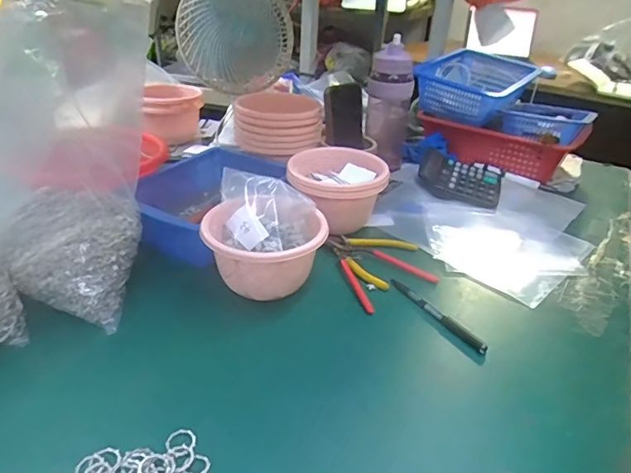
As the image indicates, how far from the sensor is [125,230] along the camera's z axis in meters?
0.565

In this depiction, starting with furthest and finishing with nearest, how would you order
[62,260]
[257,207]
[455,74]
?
[455,74]
[257,207]
[62,260]

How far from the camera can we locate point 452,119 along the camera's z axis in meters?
0.959

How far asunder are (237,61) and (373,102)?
279 mm

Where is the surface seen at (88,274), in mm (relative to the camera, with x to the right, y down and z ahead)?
(-253, 42, 517)

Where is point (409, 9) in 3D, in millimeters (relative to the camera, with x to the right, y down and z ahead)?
(497, -1201, 2457)

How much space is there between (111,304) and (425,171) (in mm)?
543

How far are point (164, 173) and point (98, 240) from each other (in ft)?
0.753

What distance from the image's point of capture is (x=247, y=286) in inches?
22.03

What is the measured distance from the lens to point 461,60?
3.355 ft

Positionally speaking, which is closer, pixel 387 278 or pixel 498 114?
pixel 387 278

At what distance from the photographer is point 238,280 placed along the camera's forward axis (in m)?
0.555

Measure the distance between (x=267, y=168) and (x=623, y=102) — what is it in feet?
5.120

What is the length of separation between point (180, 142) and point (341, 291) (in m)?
0.598

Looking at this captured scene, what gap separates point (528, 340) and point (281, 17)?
71.2cm

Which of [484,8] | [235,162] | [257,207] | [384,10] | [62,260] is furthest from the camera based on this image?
[384,10]

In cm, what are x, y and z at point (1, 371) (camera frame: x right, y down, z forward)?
(-31.5, 13.6, 46.7)

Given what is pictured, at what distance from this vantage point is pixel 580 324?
1.848 feet

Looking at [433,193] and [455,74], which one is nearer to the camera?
[433,193]

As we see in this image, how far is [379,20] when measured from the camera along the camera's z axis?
226.8 centimetres

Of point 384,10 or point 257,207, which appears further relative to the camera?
point 384,10

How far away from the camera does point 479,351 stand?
0.512 meters

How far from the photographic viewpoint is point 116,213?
58.9 centimetres
